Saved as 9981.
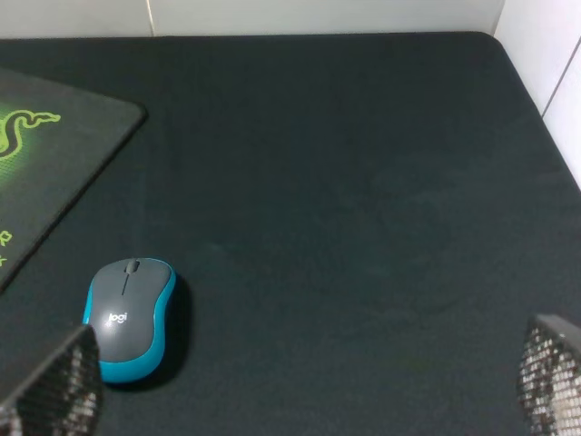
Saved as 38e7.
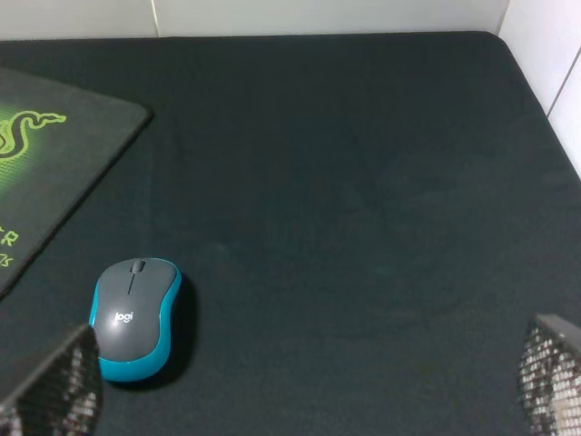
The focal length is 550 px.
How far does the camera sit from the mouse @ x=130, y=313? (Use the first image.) 365 mm
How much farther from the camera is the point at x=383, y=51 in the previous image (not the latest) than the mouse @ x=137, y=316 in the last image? 265 mm
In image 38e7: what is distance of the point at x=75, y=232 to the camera 452 mm
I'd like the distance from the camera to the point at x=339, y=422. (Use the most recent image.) 357 mm
